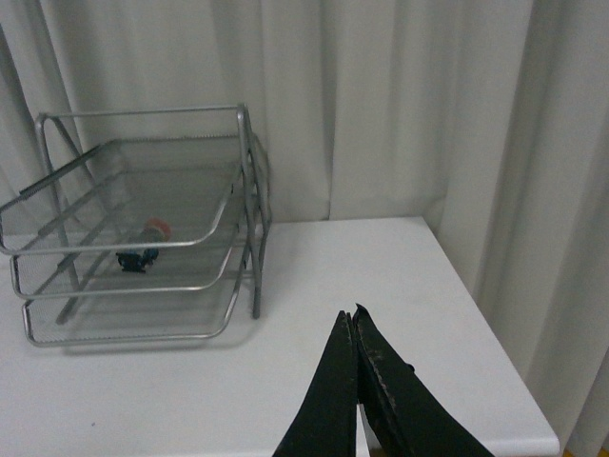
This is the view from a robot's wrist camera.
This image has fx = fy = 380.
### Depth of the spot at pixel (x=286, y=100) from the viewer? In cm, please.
The spot at pixel (x=286, y=100) sits 61 centimeters from the camera.

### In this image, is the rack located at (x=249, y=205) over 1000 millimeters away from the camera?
no

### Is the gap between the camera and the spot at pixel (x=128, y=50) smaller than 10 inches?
no

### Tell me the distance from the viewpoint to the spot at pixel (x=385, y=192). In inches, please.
The spot at pixel (x=385, y=192) sits 28 inches from the camera.

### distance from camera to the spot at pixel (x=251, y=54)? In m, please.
The camera is separated from the spot at pixel (x=251, y=54) by 0.58 meters.

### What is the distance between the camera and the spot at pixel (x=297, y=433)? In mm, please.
The spot at pixel (x=297, y=433) is at a depth of 61 millimeters.

